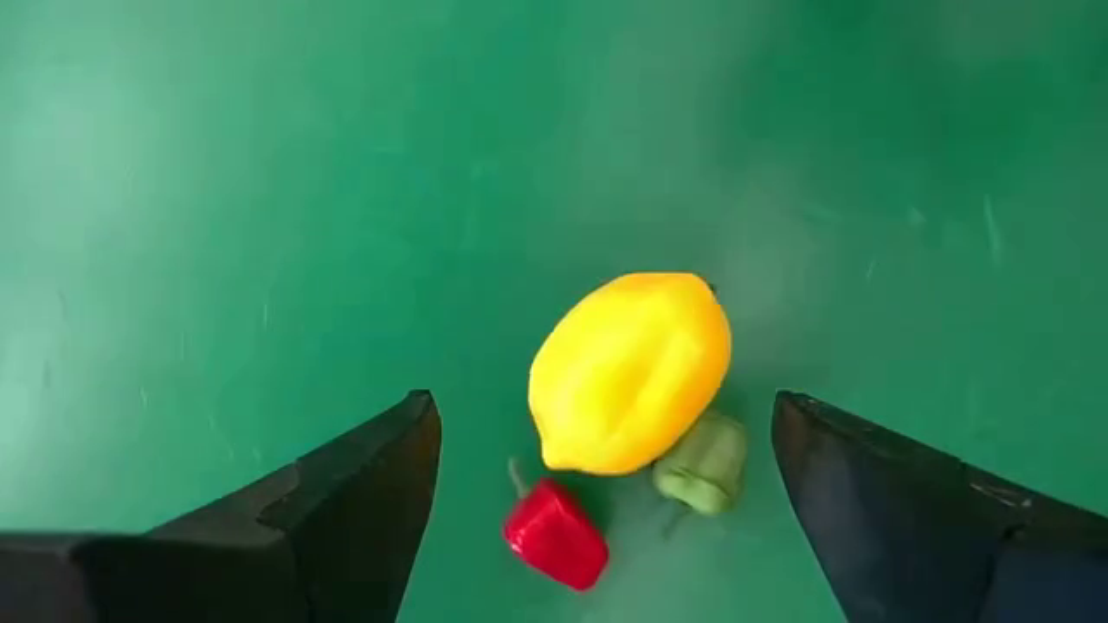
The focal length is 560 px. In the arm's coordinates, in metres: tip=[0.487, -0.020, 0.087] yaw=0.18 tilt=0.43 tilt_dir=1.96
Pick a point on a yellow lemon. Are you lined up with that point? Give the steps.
Yellow lemon: at (627, 371)
Spot straight below the gripper: (611, 404)
Error right in the image ≈ 0.003 m
Error up in the image ≈ 0.008 m
Image right, in the arm's axes = (cos(yaw), sin(yaw)) = (cos(0.18), sin(0.18)) = (0.984, 0.179)
Image up, in the arm's axes = (-sin(yaw), cos(yaw)) = (-0.179, 0.984)
Move = error right * image right + error up * image up = 0.003 * (0.984, 0.179) + 0.008 * (-0.179, 0.984) = (0.002, 0.008) m
Goal = tip + move = (0.487, -0.020) + (0.002, 0.008) = (0.489, -0.012) m
Length of the move = sqrt(0.002^2 + 0.008^2) = 0.008 m
Lined up (within 0.02 m)? 0.008 < 0.02, so yes
